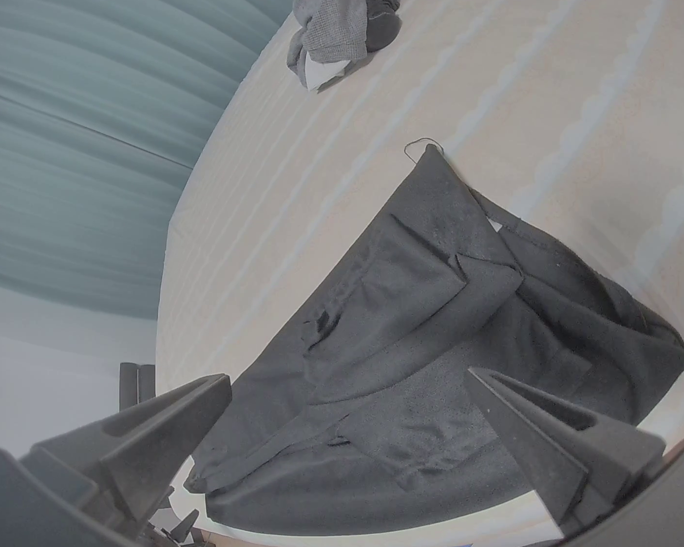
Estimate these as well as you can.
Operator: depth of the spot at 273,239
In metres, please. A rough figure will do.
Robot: The depth is 0.34 m.
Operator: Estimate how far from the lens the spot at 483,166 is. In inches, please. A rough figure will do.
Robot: 6 in from the camera.
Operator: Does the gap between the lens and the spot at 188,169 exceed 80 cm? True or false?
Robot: true
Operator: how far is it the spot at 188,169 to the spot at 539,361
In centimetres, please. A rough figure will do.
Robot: Somewhere around 177 cm.
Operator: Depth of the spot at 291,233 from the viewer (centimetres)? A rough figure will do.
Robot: The spot at 291,233 sits about 31 cm away.
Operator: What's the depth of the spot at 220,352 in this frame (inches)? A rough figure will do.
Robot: That's 16 in.
